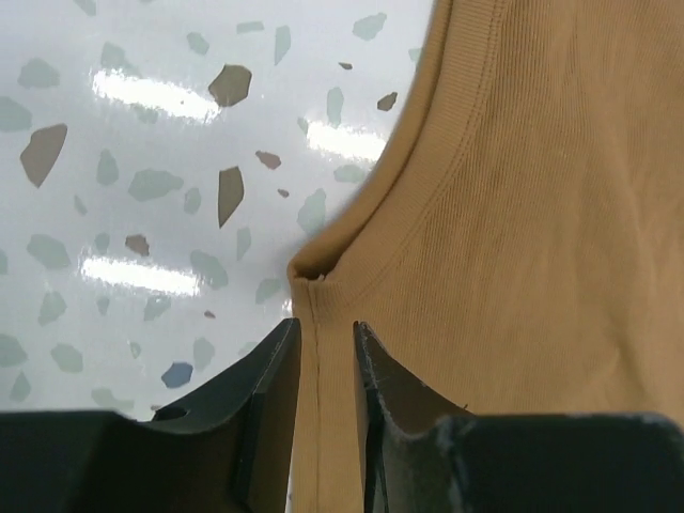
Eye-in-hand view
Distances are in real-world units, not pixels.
Operator: How far from pixel 371,84 is pixel 51,397?
Robot: ~20.4 cm
Operator: the depth at pixel 531,252?
Robot: ~21.3 cm
Operator: How far away from the viewer does pixel 371,84 sit?
Robot: ~18.0 cm
Operator: Which one is less deep in the scene, pixel 410,472 or pixel 227,165?
Robot: pixel 410,472
Operator: Depth of pixel 51,397 from the viewer?
Robot: ~19.2 cm
Operator: Does pixel 95,379 sit beyond the 40 cm mark from the camera?
Robot: nope
Operator: Depth of pixel 86,296 from the viewer?
Robot: ~18.3 cm
Operator: Between pixel 531,252 and pixel 227,165, how far is it?
Robot: ~15.5 cm
